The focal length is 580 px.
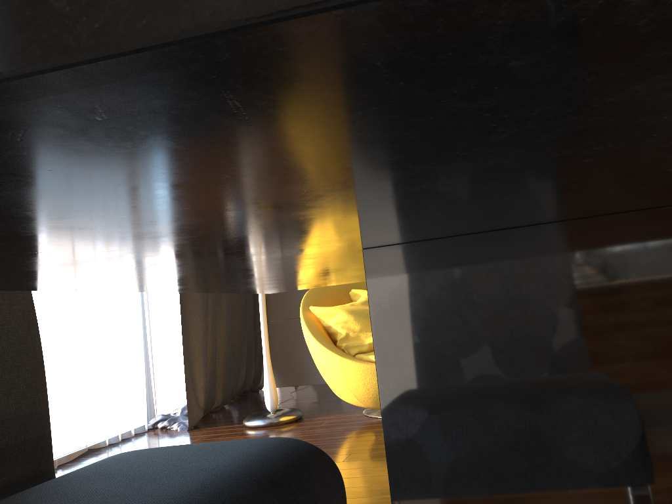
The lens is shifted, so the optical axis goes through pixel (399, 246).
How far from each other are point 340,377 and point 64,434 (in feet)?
5.32

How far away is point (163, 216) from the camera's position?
1.05ft

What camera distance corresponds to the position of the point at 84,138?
0.19 m

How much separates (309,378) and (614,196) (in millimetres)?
5779

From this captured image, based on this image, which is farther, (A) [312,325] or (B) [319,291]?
(B) [319,291]

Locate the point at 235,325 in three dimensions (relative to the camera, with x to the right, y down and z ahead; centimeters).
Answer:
(-151, 73, 530)

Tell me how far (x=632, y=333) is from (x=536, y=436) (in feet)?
0.43

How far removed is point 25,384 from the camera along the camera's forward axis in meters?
0.88

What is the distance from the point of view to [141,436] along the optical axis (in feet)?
13.2

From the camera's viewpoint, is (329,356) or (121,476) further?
(329,356)

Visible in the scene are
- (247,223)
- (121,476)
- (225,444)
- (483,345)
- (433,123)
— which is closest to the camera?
(433,123)

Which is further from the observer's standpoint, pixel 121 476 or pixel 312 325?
pixel 312 325

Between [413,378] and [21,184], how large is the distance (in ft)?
1.36

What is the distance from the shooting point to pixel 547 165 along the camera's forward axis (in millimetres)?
306

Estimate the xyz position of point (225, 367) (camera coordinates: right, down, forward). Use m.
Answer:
(-1.50, 1.04, 4.97)

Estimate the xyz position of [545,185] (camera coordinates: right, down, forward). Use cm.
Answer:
(9, -4, 36)

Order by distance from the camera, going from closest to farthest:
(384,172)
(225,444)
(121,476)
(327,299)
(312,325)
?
(384,172) → (121,476) → (225,444) → (312,325) → (327,299)

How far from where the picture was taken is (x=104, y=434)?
368cm

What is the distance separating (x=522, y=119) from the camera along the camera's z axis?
0.73ft

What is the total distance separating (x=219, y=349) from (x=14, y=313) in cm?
425

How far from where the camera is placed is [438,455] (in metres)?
0.56

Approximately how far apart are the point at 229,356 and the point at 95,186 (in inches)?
199

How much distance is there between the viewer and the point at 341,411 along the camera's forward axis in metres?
4.06
